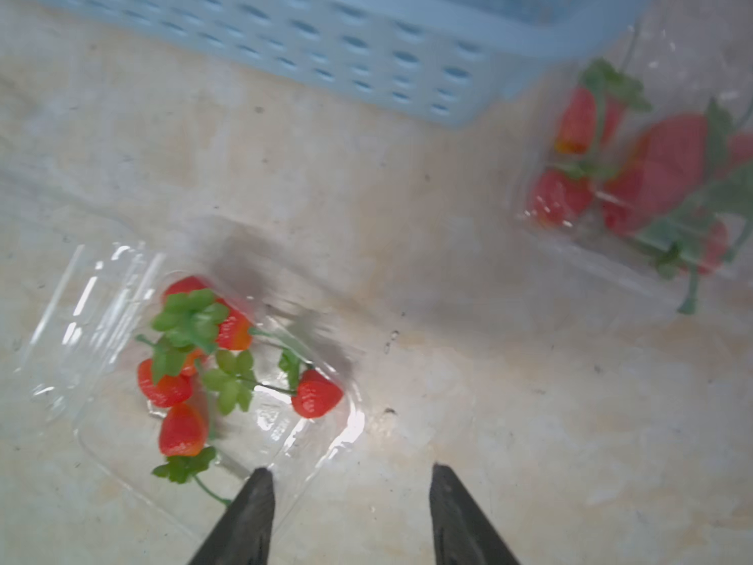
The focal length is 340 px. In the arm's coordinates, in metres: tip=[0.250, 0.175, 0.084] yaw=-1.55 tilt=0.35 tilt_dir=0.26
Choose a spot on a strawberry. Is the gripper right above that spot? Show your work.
Strawberry: pixel (317, 397)
Where the gripper would land: (368, 370)
Error right in the image ≈ -0.022 m
Error up in the image ≈ -0.008 m
Image right, in the arm's axes = (cos(yaw), sin(yaw)) = (cos(-1.55), sin(-1.55)) = (0.021, -1.000)
Image up, in the arm's axes = (-sin(yaw), cos(yaw)) = (1.000, 0.021)
Move = error right × image right + error up × image up = -0.022 × (0.021, -1.000) + (-0.008) × (1.000, 0.021) = (-0.008, 0.022) m
Target = tip + move = (0.250, 0.175) + (-0.008, 0.022) = (0.242, 0.197) m
Length of the move = √((-0.008)² + 0.022²) = 0.023 m
Lined up (within 0.02 m)? 0.023 ≥ 0.02, so no
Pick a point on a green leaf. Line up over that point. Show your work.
Green leaf: pixel (216, 378)
Where the gripper would land: (368, 370)
Error right in the image ≈ -0.066 m
Error up in the image ≈ 0.000 m
Image right, in the arm's axes = (cos(yaw), sin(yaw)) = (cos(-1.55), sin(-1.55)) = (0.021, -1.000)
Image up, in the arm's axes = (-sin(yaw), cos(yaw)) = (1.000, 0.021)
Move = error right × image right + error up × image up = -0.066 × (0.021, -1.000) + 0.000 × (1.000, 0.021) = (-0.001, 0.066) m
Target = tip + move = (0.250, 0.175) + (-0.001, 0.066) = (0.249, 0.241) m
Length of the move = √((-0.001)² + 0.066²) = 0.066 m
Lined up before moving (within 0.02 m)? 0.066 ≥ 0.02, so no
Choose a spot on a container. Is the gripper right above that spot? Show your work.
Container: pixel (732, 18)
Where the gripper would land: (368, 370)
Error right in the image ≈ 0.133 m
Error up in the image ≈ 0.134 m
Image right, in the arm's axes = (cos(yaw), sin(yaw)) = (cos(-1.55), sin(-1.55)) = (0.021, -1.000)
Image up, in the arm's axes = (-sin(yaw), cos(yaw)) = (1.000, 0.021)
Move = error right × image right + error up × image up = 0.133 × (0.021, -1.000) + 0.134 × (1.000, 0.021) = (0.137, -0.130) m
Target = tip + move = (0.250, 0.175) + (0.137, -0.130) = (0.387, 0.045) m
Length of the move = √(0.137² + (-0.130)²) = 0.189 m
Lined up (within 0.02 m)? 0.189 ≥ 0.02, so no
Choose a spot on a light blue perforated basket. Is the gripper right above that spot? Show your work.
Light blue perforated basket: pixel (446, 14)
Where the gripper would land: (368, 370)
Error right in the image ≈ 0.018 m
Error up in the image ≈ 0.102 m
Image right, in the arm's axes = (cos(yaw), sin(yaw)) = (cos(-1.55), sin(-1.55)) = (0.021, -1.000)
Image up, in the arm's axes = (-sin(yaw), cos(yaw)) = (1.000, 0.021)
Move = error right × image right + error up × image up = 0.018 × (0.021, -1.000) + 0.102 × (1.000, 0.021) = (0.102, -0.016) m
Target = tip + move = (0.250, 0.175) + (0.102, -0.016) = (0.352, 0.159) m
Length of the move = √(0.102² + (-0.016)²) = 0.103 m
Lined up (within 0.02 m)? 0.103 ≥ 0.02, so no
